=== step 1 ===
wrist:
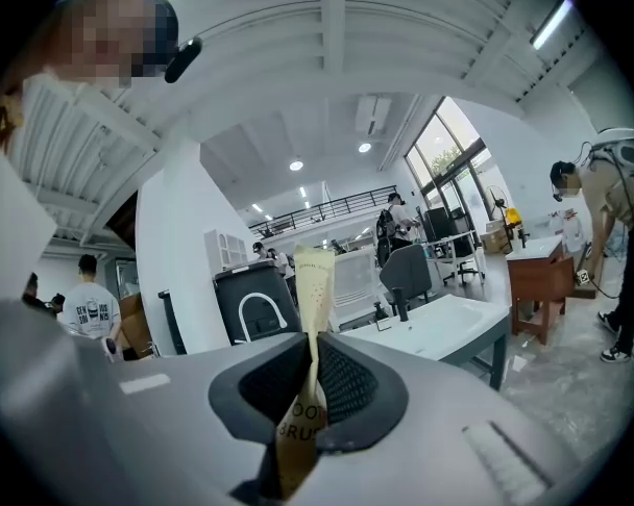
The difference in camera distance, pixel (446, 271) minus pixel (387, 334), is 1.80 meters.
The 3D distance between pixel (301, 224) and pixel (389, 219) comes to 5.11 meters.
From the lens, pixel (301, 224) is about 6.81 meters away.
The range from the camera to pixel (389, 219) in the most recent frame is 2.04 meters.
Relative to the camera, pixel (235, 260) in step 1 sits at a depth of 2.72 meters.
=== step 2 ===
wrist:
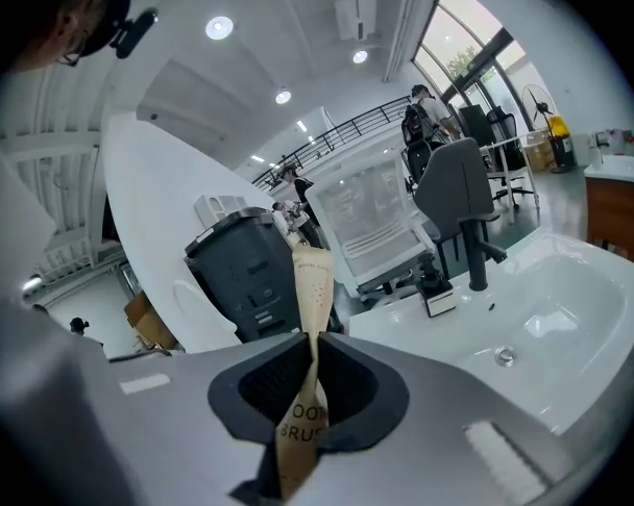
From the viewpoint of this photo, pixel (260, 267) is 0.83 meters away.
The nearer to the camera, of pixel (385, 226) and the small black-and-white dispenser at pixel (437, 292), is the small black-and-white dispenser at pixel (437, 292).
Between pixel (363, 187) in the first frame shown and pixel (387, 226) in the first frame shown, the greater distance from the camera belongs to pixel (363, 187) in the first frame shown.
